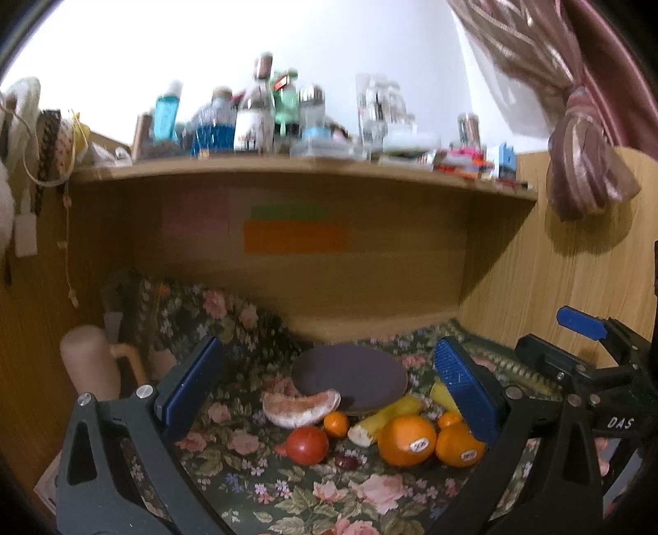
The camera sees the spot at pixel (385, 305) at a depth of 56 centimetres.
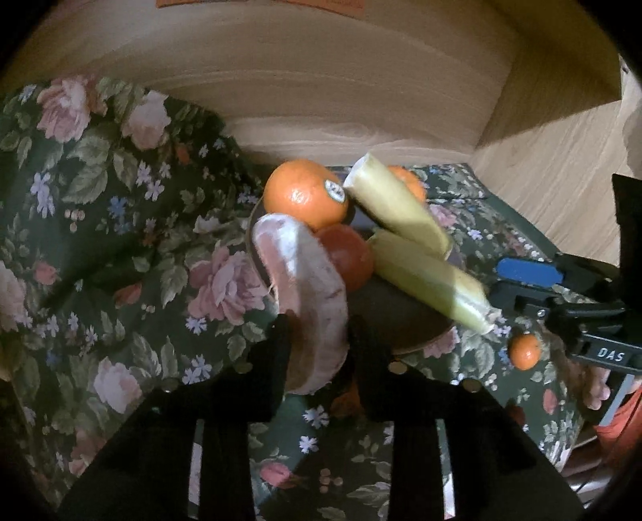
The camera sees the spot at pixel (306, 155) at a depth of 29 centimetres.
